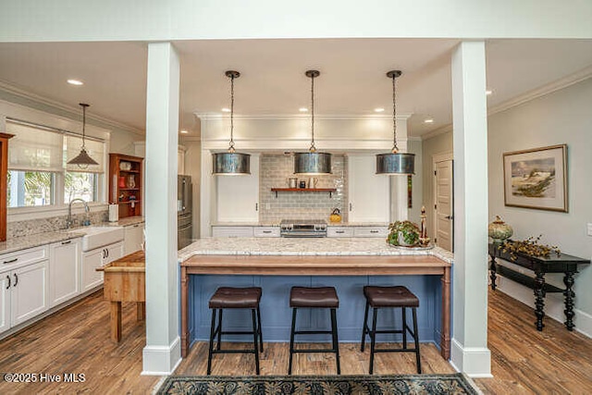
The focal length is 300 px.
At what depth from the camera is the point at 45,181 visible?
4.05 metres

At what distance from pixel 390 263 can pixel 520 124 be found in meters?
2.89

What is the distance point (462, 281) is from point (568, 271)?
5.11ft

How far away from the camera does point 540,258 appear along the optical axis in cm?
304

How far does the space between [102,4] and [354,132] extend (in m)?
3.32

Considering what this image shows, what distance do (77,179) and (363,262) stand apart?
4.57 metres

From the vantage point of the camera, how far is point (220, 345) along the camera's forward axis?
2764 millimetres

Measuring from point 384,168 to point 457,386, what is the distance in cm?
182

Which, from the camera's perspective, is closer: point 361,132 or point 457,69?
point 457,69

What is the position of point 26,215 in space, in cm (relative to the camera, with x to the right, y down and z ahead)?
(-333, 22, 365)

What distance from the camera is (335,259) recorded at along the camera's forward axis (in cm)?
265

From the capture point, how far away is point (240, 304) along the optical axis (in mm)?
2312

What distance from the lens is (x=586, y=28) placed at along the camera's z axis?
7.54 feet

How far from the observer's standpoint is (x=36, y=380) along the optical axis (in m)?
2.27

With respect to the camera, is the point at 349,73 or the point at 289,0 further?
the point at 349,73

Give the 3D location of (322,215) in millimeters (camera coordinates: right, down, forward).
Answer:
(502, 335, 5637)

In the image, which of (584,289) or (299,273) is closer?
(299,273)

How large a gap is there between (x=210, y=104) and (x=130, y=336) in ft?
9.53

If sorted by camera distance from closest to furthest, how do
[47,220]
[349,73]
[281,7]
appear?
[281,7], [349,73], [47,220]

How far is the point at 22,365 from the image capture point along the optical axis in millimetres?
2467

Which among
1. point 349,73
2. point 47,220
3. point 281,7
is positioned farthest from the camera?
point 47,220

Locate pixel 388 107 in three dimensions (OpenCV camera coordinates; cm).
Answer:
(130, -126, 417)

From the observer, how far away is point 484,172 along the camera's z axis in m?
2.31
